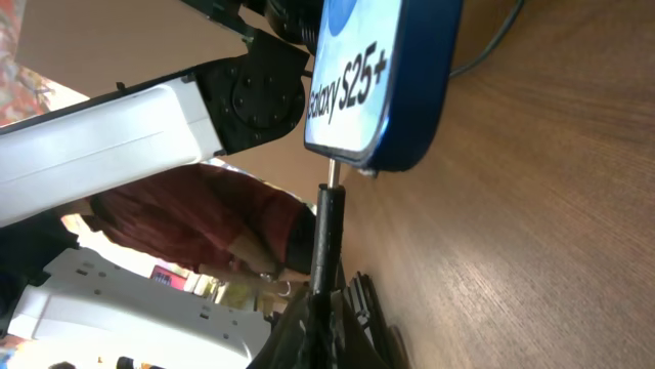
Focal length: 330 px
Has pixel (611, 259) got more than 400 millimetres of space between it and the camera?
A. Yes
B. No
B

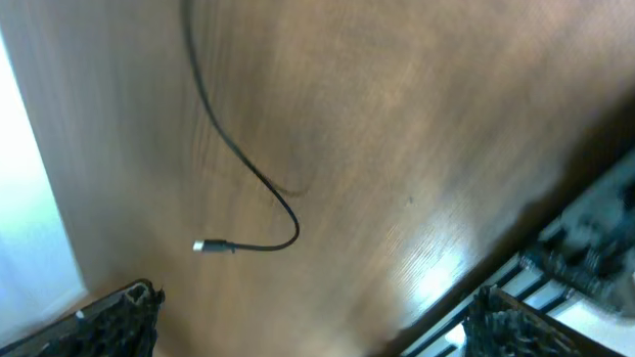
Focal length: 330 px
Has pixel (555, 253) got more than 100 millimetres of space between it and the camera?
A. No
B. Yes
B

